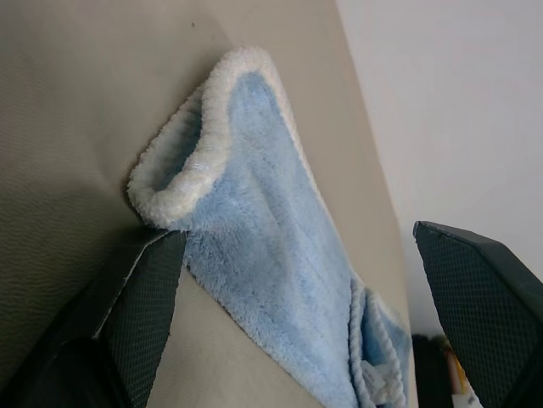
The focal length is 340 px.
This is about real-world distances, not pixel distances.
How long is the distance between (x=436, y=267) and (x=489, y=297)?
2.4 centimetres

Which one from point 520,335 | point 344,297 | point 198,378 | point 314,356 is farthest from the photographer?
point 344,297

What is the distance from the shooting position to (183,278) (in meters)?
0.100

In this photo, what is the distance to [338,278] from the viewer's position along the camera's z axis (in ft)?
0.750

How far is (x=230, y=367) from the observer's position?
0.116m

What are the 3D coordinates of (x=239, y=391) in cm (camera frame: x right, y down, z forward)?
(-1.1, 6.7, 12.0)

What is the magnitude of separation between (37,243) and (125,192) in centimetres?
2.4

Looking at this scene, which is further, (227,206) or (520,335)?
(227,206)

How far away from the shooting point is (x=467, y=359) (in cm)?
7.5

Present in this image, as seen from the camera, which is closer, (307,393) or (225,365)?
(225,365)

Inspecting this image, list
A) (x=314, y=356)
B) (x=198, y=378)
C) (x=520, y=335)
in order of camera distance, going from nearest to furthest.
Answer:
(x=520, y=335) → (x=198, y=378) → (x=314, y=356)

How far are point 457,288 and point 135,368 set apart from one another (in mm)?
74

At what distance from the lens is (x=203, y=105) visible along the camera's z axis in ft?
0.338

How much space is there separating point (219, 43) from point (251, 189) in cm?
6.7

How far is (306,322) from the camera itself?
0.158 meters

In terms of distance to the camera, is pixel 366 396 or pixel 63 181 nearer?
pixel 63 181

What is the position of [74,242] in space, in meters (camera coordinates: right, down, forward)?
(-0.044, 0.008, 0.074)

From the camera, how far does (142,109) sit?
9.5 cm

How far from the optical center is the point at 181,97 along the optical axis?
0.362 ft

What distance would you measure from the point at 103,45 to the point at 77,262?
5.6 centimetres

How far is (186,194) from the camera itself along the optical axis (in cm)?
8.6

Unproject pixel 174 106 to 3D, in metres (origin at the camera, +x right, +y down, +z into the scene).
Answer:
(-0.031, -0.031, 0.106)

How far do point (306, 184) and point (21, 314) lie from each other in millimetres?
148
